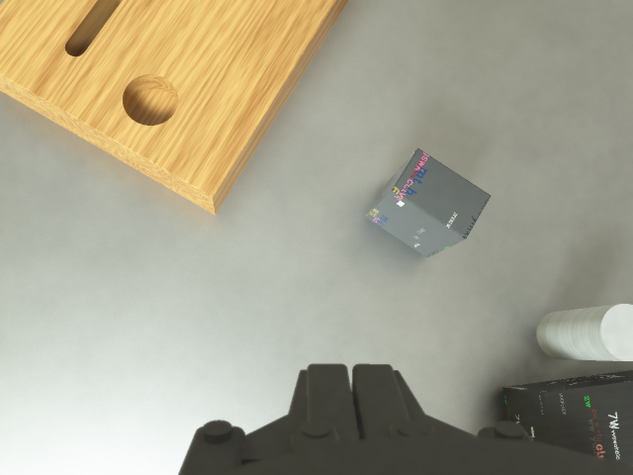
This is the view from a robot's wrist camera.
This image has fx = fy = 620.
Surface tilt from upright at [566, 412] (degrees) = 90
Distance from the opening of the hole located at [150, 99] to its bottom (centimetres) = 2
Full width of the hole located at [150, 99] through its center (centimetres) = 3
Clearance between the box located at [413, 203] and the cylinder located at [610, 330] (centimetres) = 8
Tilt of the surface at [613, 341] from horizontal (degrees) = 0
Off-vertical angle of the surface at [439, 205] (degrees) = 90
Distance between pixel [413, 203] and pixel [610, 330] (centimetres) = 11
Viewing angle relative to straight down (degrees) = 13
